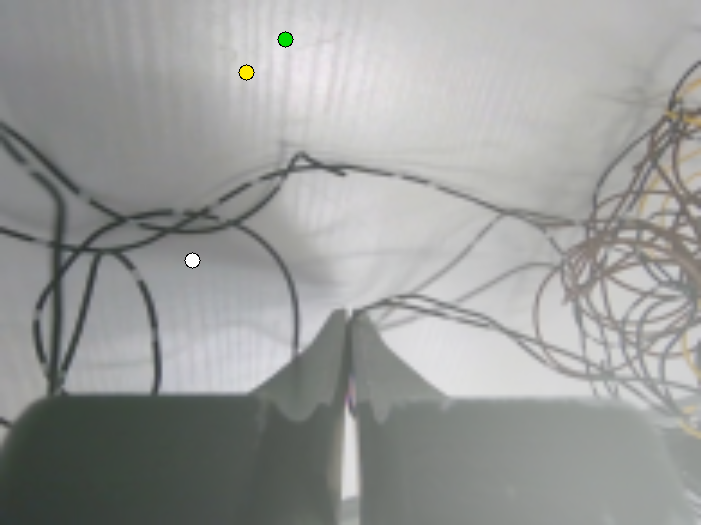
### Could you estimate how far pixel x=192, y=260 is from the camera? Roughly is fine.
5 in

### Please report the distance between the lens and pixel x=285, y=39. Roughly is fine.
4 in

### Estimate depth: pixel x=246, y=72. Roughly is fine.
4 in

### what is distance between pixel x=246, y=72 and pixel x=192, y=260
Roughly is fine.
2 in

